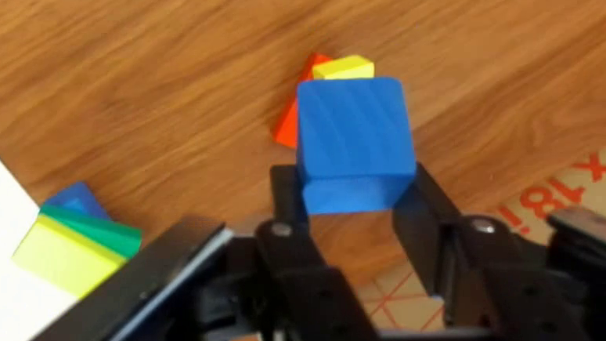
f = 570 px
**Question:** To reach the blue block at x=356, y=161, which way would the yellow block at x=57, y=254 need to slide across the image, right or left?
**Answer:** right

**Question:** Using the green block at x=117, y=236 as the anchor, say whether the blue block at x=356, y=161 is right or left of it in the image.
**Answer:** right

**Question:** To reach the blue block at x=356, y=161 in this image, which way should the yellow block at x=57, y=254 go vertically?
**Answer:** up

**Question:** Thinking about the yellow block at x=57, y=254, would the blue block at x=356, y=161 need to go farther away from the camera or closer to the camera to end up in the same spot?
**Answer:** farther

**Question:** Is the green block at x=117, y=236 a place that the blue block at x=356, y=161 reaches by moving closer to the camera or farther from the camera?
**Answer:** farther

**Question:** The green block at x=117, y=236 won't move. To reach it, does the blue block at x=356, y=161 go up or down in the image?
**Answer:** down

